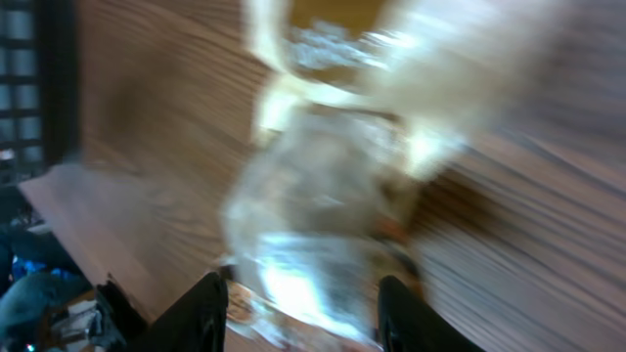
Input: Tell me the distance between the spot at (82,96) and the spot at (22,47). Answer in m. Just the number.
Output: 0.067
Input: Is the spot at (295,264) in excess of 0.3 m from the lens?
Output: no
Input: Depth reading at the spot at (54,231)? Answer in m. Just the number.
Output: 0.552
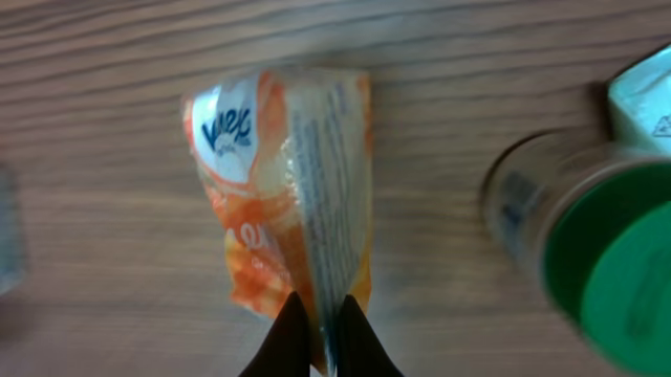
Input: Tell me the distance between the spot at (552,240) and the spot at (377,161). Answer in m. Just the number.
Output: 0.085
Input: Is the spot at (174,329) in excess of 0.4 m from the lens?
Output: no
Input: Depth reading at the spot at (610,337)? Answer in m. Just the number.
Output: 0.099
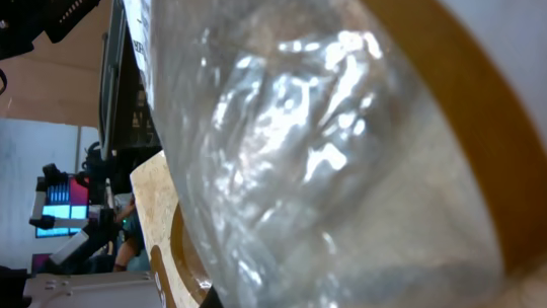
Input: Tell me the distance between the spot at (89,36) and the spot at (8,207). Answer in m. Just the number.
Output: 3.643
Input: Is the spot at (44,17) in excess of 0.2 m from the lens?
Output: yes
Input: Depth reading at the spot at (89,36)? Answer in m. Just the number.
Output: 0.809
